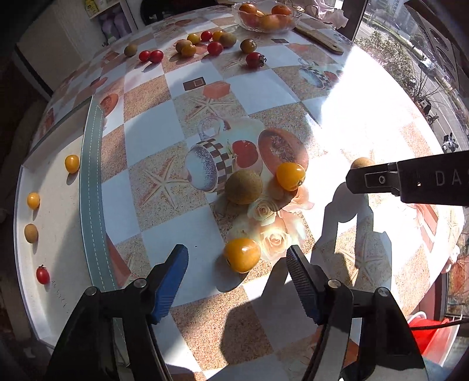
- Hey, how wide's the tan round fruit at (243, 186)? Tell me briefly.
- Best guess: 2.4 centimeters.
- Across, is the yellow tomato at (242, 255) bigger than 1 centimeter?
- yes
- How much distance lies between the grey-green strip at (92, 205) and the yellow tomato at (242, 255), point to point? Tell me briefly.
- Around 13.6 centimeters, point to point.
